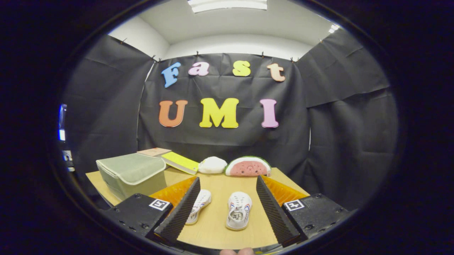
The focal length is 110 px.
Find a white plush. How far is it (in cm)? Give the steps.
Location: (212, 165)
Edge pixels: (198, 165), (227, 165)
Size in the image = 227 - 198 = 29 px
Actual size ~ 18.0 cm
Depth = focal length * actual size / size in the image = 110 * 18.0 / 29 = 68.3 cm
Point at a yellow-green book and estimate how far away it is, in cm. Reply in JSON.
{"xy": [181, 162], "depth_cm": 66.2}
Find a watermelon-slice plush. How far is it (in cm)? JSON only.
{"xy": [248, 167], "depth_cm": 64.8}
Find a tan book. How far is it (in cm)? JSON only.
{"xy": [154, 152], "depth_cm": 67.4}
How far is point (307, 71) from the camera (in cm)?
81.1
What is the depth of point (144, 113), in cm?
96.1
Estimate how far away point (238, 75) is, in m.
0.998
